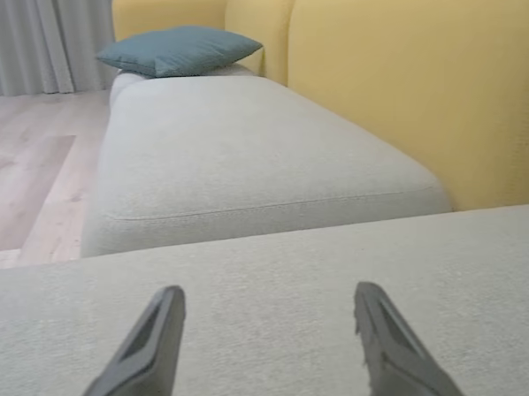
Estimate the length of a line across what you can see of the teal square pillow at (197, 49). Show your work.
True size ~ 65.0 cm
Edge pixels: (97, 55), (261, 46)
Size in the image = sqrt((261 - 97)**2 + (55 - 46)**2) = 164 px
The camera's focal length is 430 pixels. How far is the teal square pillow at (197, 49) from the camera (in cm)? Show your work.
Depth = focal length * true size / size in the image = 430 * 65.0 / 164 = 170.4 cm
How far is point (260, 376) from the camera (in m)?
0.256
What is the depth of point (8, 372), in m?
0.265
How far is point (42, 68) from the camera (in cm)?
320.8
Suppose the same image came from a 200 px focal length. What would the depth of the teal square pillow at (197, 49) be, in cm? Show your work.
Depth = focal length * true size / size in the image = 200 * 65.0 / 164 = 79.3 cm
